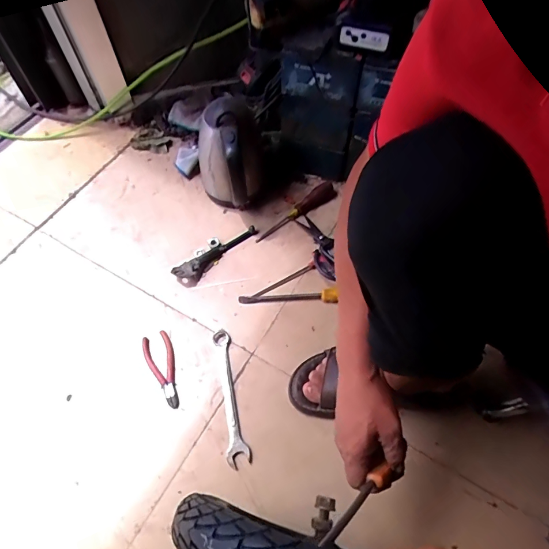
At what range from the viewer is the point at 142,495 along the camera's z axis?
2.077 ft

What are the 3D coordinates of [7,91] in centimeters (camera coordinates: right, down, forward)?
(-83.6, -57.4, 122.9)

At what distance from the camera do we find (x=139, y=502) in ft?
2.061

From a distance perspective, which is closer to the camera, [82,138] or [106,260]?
[106,260]

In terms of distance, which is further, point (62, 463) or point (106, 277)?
point (106, 277)

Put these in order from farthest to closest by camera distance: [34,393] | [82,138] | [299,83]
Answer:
[82,138] > [299,83] > [34,393]

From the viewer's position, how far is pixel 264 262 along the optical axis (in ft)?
2.824

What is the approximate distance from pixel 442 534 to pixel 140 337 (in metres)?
0.620

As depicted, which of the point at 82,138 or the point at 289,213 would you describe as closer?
the point at 289,213

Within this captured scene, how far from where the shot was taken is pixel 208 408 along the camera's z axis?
0.699 metres

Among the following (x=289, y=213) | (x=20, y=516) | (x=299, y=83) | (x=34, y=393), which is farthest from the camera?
(x=289, y=213)

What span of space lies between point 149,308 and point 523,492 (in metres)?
0.741

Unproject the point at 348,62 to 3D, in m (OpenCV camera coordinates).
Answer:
(0.136, -0.392, 0.726)

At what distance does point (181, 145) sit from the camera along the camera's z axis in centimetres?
105.3

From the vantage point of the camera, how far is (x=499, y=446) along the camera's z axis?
2.267 feet

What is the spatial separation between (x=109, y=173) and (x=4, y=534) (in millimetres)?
785

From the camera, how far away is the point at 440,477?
2.178 feet

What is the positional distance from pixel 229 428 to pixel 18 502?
13.95 inches

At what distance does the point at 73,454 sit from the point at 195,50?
0.913 meters

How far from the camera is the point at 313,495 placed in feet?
2.103

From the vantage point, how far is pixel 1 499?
64.3 cm

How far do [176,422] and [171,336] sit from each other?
0.158 metres

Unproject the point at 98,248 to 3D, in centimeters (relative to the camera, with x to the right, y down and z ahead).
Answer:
(-39.1, -5.7, 87.1)
